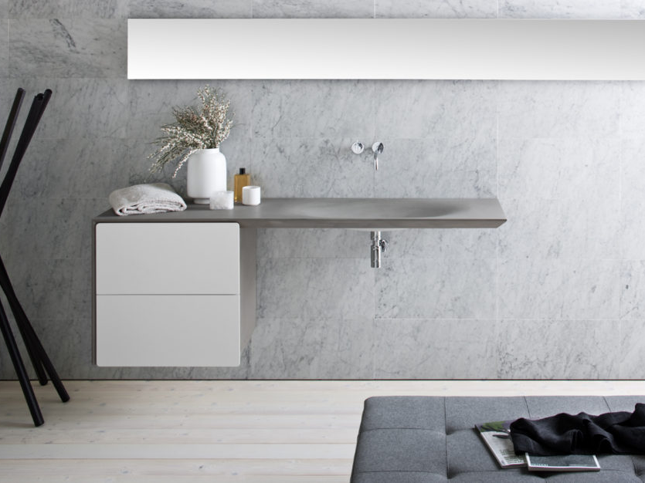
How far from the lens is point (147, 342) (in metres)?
3.31

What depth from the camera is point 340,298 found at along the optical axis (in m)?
3.91

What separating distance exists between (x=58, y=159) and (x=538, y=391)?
2591mm

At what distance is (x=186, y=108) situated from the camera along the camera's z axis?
378 cm

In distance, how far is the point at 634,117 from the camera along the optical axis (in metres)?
3.79

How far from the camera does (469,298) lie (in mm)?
3900

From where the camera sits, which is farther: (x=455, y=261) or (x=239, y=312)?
(x=455, y=261)

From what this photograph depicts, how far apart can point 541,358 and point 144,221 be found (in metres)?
2.06

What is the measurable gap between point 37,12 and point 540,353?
2970 mm

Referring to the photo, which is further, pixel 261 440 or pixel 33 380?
pixel 33 380

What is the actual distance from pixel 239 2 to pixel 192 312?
1.52 meters

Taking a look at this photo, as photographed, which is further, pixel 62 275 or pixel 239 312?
pixel 62 275

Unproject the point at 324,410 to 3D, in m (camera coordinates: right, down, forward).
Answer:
(0.01, 0.76, 3.54)

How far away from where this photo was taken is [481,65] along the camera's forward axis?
3.72 m

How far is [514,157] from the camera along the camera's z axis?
12.5ft

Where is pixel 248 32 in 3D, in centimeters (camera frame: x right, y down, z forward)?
(-35, -99, 370)

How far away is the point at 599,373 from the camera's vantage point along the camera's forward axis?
3.91 meters

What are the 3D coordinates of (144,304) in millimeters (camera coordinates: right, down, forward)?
(-749, 265, 3295)

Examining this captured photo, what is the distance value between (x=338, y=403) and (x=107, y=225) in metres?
1.32

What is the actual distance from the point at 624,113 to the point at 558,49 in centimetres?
46

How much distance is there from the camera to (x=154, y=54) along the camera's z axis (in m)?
3.71
